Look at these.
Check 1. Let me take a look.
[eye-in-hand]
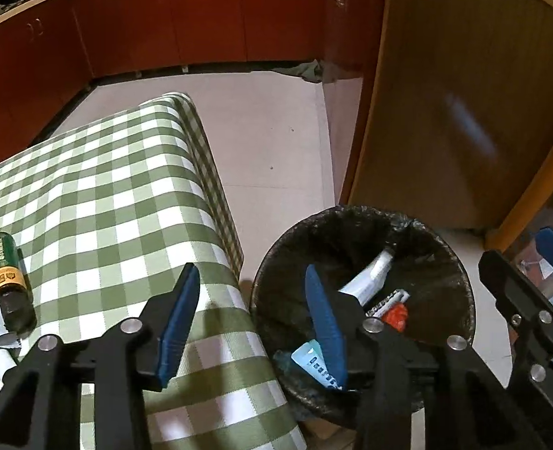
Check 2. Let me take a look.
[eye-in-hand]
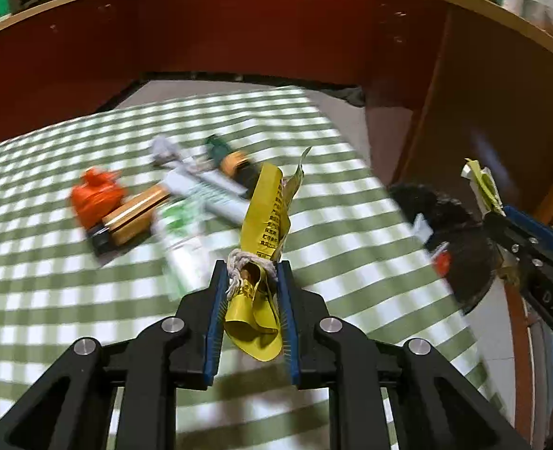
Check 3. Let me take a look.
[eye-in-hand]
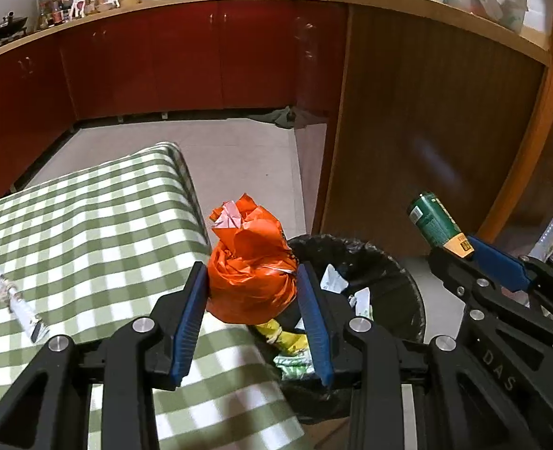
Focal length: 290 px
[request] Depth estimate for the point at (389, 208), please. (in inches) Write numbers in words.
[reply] Twenty-nine inches
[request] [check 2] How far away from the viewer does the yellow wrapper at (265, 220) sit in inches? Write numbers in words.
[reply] Five inches
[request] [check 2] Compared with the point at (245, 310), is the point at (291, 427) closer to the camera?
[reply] Nope
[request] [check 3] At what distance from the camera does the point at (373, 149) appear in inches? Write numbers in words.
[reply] Twenty-four inches
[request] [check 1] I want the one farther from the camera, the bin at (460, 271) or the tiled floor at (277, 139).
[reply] The tiled floor
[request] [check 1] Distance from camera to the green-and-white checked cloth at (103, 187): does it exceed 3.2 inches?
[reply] Yep
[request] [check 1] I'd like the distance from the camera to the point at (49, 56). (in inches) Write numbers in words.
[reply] Forty inches
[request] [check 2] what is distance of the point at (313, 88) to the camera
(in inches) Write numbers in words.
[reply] Sixty-six inches
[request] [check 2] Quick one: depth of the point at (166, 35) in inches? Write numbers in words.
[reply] Fifty-eight inches
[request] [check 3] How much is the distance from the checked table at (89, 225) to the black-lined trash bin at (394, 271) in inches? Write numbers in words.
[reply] Fourteen inches
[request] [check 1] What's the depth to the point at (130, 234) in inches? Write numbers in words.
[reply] Six inches
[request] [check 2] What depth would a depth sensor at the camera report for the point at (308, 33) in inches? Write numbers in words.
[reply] Fifty-five inches
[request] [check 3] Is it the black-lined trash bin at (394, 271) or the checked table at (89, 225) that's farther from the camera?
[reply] The black-lined trash bin
